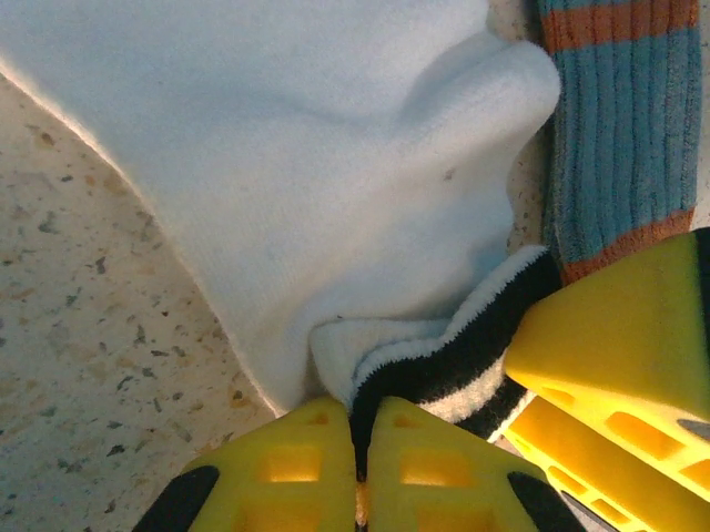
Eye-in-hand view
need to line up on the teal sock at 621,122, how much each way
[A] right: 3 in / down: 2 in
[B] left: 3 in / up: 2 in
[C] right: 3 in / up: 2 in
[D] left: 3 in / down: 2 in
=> C
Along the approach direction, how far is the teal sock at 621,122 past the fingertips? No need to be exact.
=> 3 in
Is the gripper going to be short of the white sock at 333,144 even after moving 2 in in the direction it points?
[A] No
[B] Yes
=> A
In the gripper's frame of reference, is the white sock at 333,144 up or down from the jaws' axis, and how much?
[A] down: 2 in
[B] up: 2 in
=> B
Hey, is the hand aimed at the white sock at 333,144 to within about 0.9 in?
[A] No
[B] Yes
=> A
